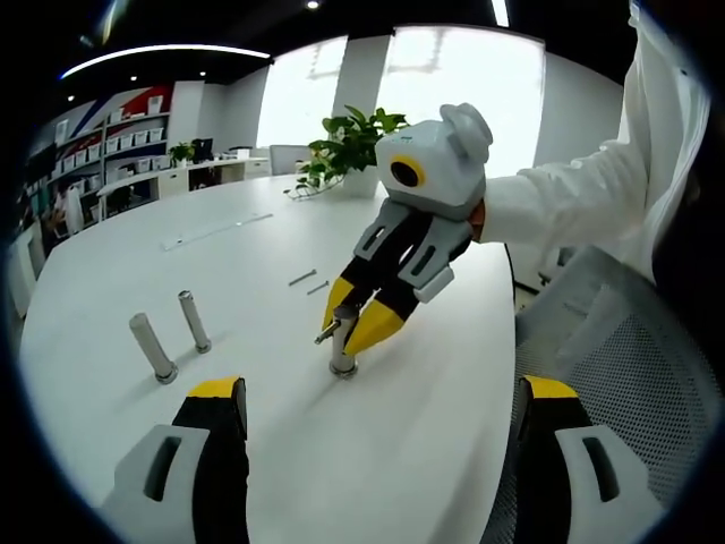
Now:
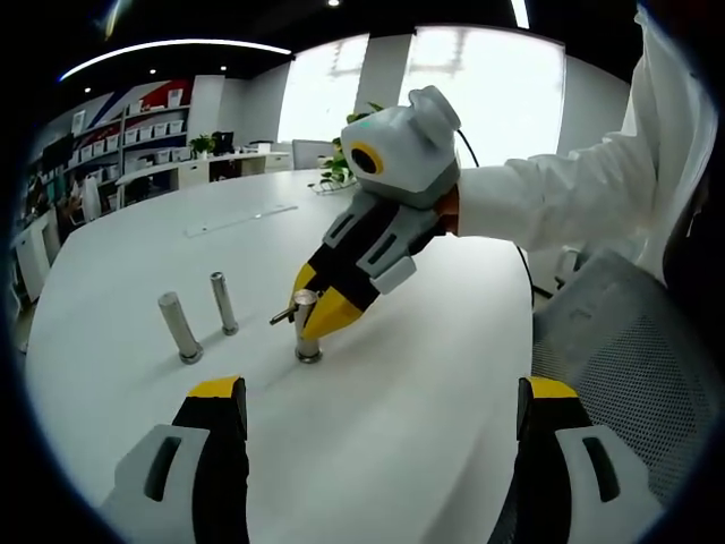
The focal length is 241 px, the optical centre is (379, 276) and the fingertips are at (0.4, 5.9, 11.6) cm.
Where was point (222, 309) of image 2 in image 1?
[193, 328]
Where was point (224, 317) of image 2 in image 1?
[196, 336]
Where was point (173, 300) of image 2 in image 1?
[142, 321]
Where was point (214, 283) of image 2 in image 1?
[183, 302]
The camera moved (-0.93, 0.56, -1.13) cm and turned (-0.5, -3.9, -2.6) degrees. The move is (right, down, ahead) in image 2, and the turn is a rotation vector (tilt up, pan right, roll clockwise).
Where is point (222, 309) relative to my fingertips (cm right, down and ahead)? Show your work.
Match in image 1: (193, 328)
Lens distortion: too large to triangulate
Estimated depth ≈ 18.6 cm
Right of the camera ≈ -14.4 cm
Down from the camera ≈ 3.0 cm
Offset = (right, down, depth) - fingertips = (-14.4, 3.0, 18.6) - (0.4, 5.9, 11.6) = (-14.8, -2.9, 7.0) cm
Would the fingertips close on that exact spot? no
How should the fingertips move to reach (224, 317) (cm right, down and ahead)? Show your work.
Match in image 1: (196, 336)
Lens distortion: too large to triangulate
Estimated depth ≈ 19.1 cm
Right of the camera ≈ -14.6 cm
Down from the camera ≈ 3.9 cm
Offset = (right, down, depth) - fingertips = (-14.6, 3.9, 19.1) - (0.4, 5.9, 11.6) = (-15.0, -2.0, 7.5) cm
Would the fingertips close on that exact spot? no
